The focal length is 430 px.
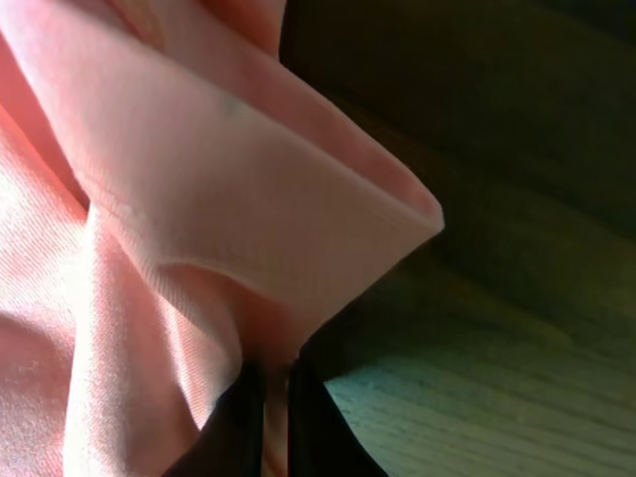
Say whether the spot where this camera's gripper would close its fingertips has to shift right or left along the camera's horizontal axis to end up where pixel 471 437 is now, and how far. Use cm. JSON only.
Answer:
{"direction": "right", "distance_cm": 4.4}

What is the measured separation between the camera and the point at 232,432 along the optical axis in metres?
0.063

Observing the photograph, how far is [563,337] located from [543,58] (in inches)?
2.07

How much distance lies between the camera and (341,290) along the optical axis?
0.089 m

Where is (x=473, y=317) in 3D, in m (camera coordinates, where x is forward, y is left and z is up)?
(0.089, -0.031, -0.016)

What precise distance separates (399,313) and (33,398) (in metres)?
0.097

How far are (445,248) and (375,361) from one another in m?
0.030

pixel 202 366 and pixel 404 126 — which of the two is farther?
pixel 202 366

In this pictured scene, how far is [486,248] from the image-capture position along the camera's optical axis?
0.272 feet

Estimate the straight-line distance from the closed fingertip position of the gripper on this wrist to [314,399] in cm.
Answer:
2.3

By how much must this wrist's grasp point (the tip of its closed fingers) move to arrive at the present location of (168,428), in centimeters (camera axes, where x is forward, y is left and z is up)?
(1.1, 2.8, -1.4)

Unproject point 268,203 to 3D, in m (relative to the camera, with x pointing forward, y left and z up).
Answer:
(0.081, 0.010, 0.007)

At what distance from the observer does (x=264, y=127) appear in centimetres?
7.6

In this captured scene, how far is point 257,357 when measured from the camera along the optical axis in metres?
0.097

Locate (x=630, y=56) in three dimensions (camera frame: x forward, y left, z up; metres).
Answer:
(0.069, -0.046, 0.027)

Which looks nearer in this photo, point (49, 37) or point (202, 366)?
point (49, 37)

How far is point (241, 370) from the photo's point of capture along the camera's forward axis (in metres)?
0.095

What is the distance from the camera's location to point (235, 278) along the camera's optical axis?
87mm

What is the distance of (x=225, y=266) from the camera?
3.39 inches

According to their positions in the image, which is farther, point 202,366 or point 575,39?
point 202,366

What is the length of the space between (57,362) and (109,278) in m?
0.034

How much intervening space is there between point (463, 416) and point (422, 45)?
0.256 feet

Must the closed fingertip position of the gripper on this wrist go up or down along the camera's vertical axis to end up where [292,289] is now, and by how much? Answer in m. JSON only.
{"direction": "up", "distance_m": 0.024}

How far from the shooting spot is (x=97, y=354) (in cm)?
9.5

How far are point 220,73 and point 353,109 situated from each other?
2.4cm
